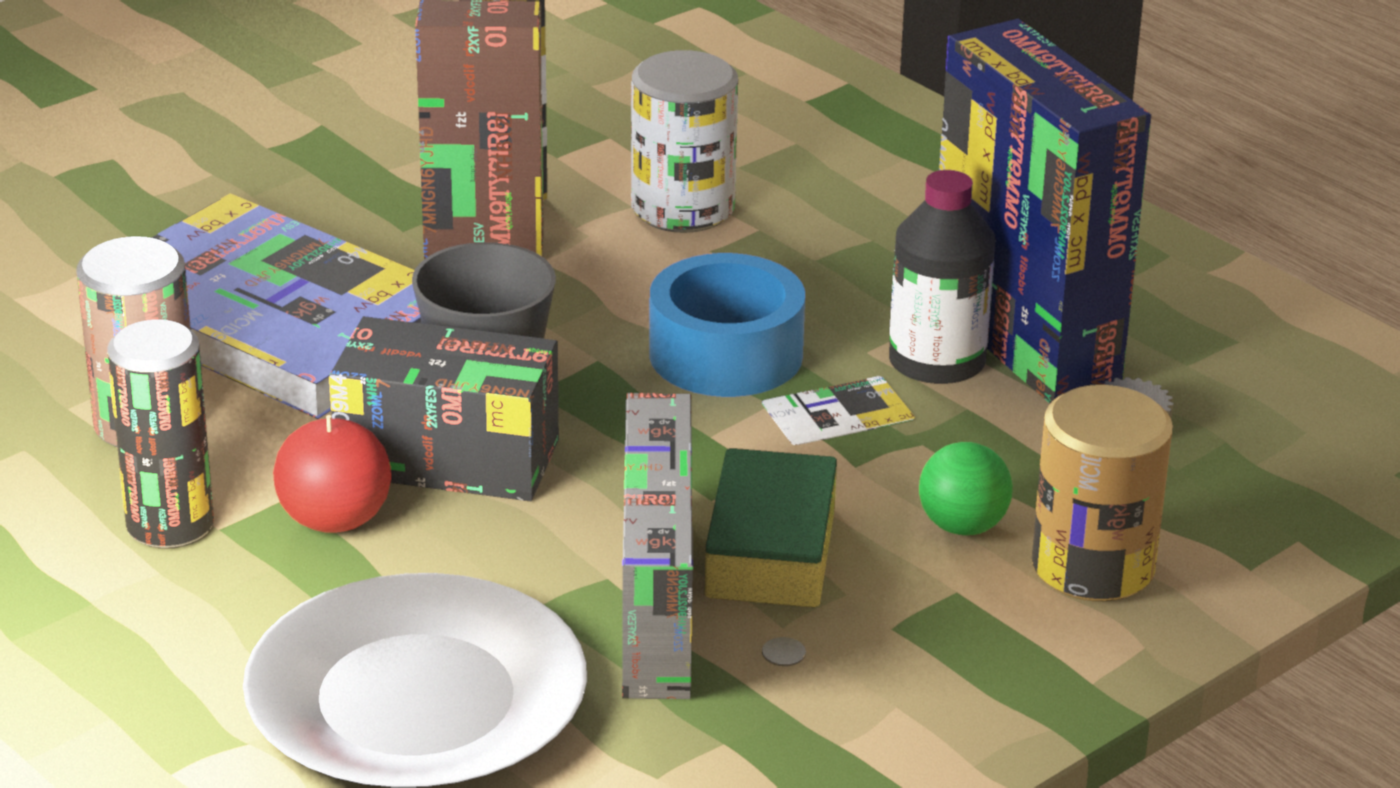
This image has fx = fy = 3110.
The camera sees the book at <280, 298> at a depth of 2.06 meters.
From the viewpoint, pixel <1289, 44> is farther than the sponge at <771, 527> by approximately 2.39 meters.
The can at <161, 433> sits 1.82 meters from the camera.
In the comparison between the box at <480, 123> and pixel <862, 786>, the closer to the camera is pixel <862, 786>.
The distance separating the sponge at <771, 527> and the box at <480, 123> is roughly 0.42 meters.
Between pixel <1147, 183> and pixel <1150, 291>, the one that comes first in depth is pixel <1150, 291>.
